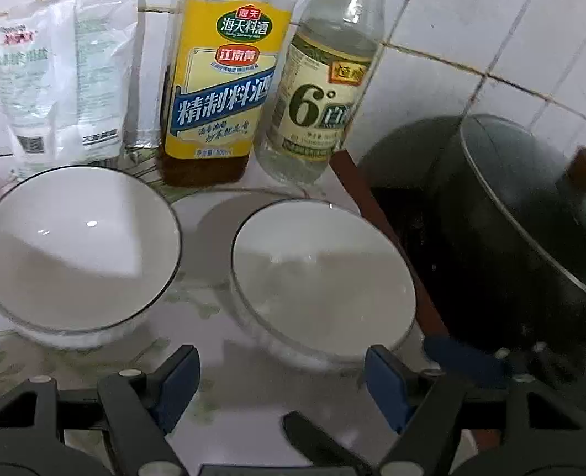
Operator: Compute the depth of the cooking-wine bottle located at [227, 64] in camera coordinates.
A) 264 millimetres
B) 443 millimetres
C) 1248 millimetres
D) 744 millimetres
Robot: A
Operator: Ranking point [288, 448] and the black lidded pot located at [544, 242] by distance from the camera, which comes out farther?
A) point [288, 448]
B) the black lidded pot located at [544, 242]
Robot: B
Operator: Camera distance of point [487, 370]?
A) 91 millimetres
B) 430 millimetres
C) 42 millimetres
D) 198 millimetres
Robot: D
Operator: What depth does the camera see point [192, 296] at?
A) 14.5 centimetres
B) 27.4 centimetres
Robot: B
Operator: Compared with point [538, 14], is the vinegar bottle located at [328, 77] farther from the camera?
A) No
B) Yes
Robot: A
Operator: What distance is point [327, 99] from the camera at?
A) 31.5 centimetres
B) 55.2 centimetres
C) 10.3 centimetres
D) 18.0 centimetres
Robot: A
